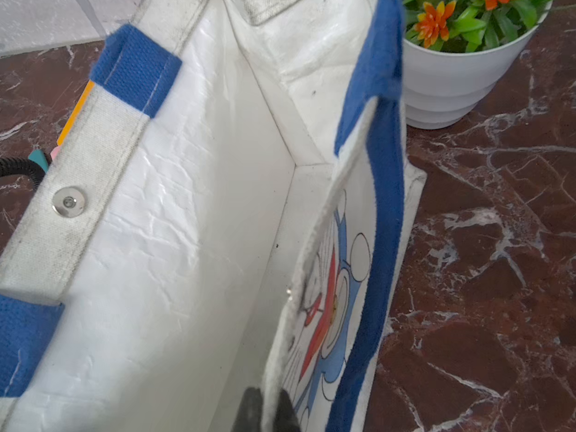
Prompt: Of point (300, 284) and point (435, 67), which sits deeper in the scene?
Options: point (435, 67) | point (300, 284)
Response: point (435, 67)

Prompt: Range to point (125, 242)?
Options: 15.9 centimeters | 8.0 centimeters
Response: 15.9 centimeters

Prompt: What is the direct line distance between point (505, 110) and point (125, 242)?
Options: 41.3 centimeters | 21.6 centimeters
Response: 41.3 centimeters

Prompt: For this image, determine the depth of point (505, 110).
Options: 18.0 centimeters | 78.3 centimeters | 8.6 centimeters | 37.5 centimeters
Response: 37.5 centimeters

